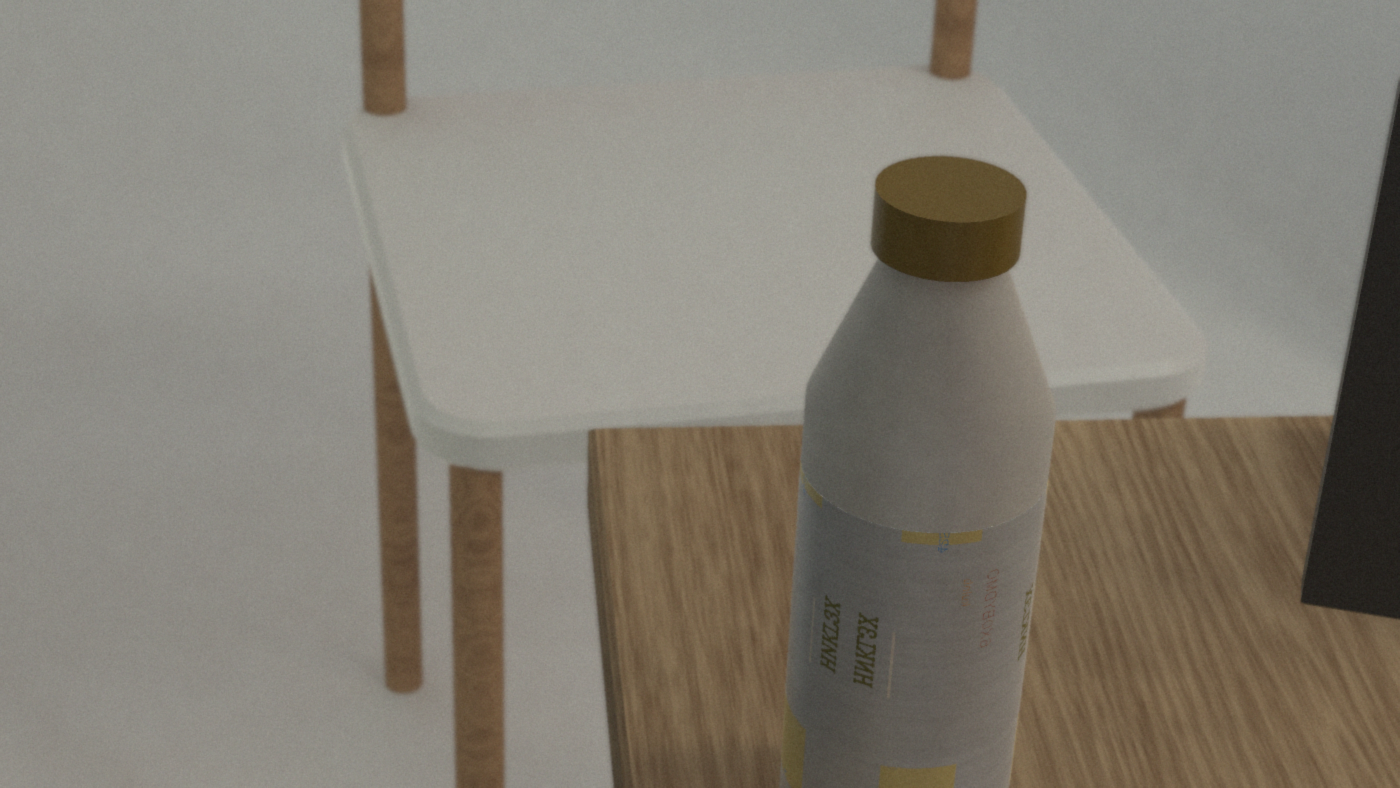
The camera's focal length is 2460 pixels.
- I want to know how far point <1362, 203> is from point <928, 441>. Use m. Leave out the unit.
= 2.184
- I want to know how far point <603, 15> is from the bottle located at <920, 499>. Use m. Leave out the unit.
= 2.495
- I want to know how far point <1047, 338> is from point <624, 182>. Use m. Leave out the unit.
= 0.295
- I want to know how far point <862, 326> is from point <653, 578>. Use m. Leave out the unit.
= 0.169
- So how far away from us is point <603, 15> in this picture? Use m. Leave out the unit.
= 2.934
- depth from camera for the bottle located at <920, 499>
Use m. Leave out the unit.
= 0.490
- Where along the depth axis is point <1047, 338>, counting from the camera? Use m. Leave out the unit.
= 1.339
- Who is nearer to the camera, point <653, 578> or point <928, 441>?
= point <928, 441>
